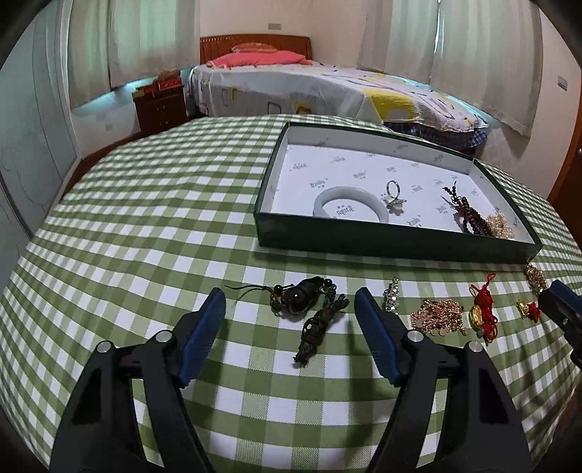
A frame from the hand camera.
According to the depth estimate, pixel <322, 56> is two thousand forty-eight millimetres from the camera.
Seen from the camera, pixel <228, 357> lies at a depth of one hundred thirteen millimetres.
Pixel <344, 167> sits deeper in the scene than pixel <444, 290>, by one hundred twenty-two millimetres.
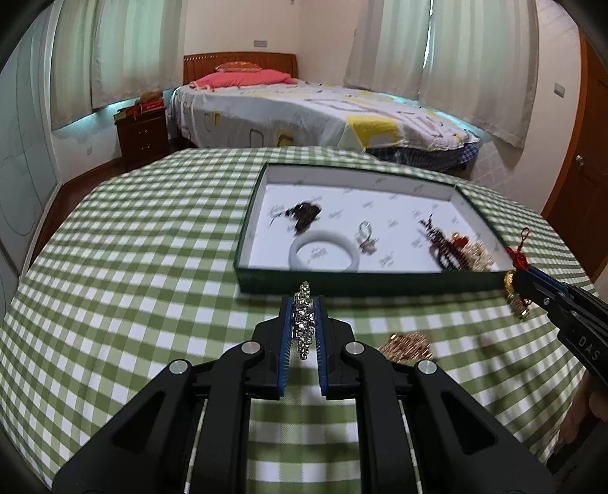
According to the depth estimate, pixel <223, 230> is two hundred fifty-eight millimetres from the camera.
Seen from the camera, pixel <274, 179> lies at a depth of three hundred forty-two millimetres.
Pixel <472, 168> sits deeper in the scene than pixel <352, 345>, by one thousand two hundred ninety-eight millimetres.
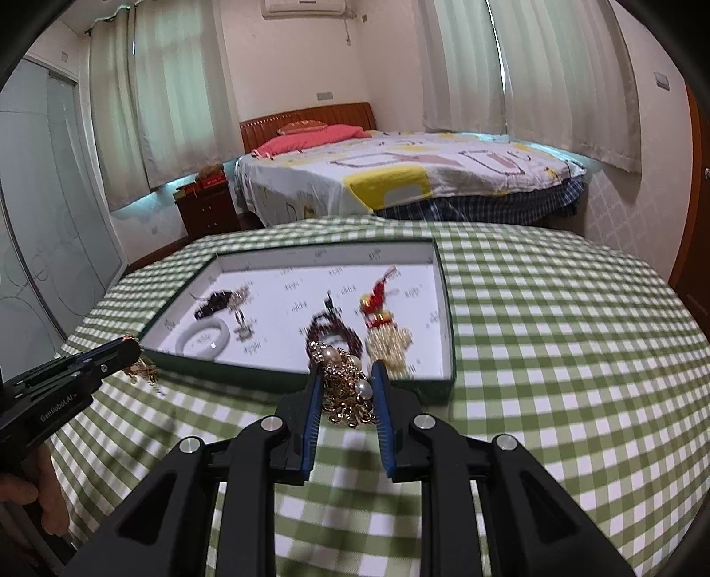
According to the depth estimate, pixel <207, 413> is two hundred two millimetres from the camera.
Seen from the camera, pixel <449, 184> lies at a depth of six hundred twenty-five millimetres.
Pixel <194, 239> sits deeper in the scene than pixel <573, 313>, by one thousand seven hundred forty-three millimetres.
